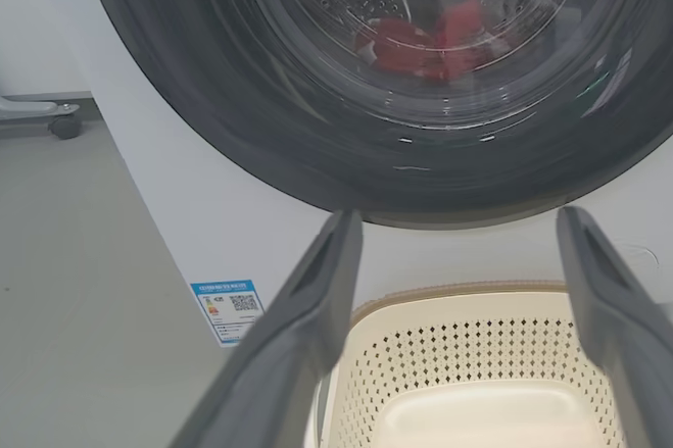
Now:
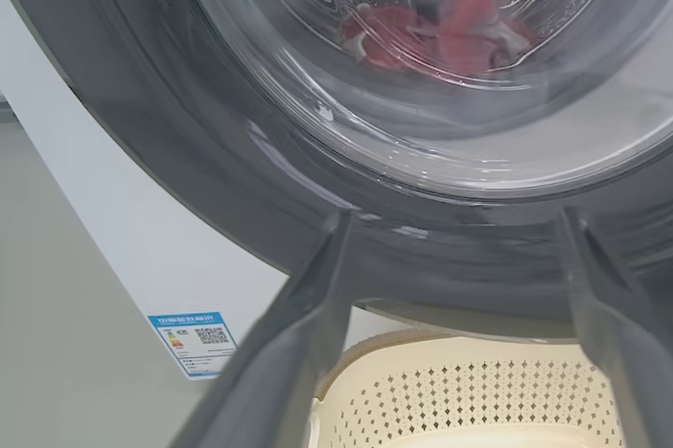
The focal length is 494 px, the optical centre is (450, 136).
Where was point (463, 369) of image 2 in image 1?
[459, 327]
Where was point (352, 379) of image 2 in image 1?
[365, 332]
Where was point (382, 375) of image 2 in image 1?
[390, 330]
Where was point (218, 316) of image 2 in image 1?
[250, 284]
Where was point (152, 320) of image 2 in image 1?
[194, 288]
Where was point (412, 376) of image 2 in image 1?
[416, 332]
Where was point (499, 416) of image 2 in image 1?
[492, 373]
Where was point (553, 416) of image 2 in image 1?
[539, 372]
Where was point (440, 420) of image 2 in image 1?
[441, 376]
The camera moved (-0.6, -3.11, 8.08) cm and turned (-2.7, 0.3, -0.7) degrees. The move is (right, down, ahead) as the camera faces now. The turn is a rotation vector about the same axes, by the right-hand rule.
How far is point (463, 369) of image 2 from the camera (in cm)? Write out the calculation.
In image 1: (459, 327)
Lens distortion: small
Without the rotation = (459, 327) rotated by (2.7, -0.3, 0.7) degrees = (454, 301)
Shift in y = 301 - 369 = -68 px
Pixels from centre = 301 - 136 = 165 px
Depth = (focal length * move down - pixels from centre * move ahead) / shift = (494 * (-3.11) - 165 * 8.08) / (-68) = (-1536.34 - 1333.2) / (-68) = -2869.54 / (-68) = 42.2 cm
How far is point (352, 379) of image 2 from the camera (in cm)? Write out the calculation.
In image 1: (365, 332)
Lens distortion: small
Without the rotation = (365, 332) rotated by (2.7, -0.3, 0.7) degrees = (362, 305)
Shift in y = 305 - 379 = -74 px
Pixels from centre = 305 - 136 = 169 px
Depth = (focal length * move down - pixels from centre * move ahead) / shift = (494 * (-3.11) - 169 * 8.08) / (-74) = (-1536.34 - 1365.52) / (-74) = -2901.86 / (-74) = 39.2 cm
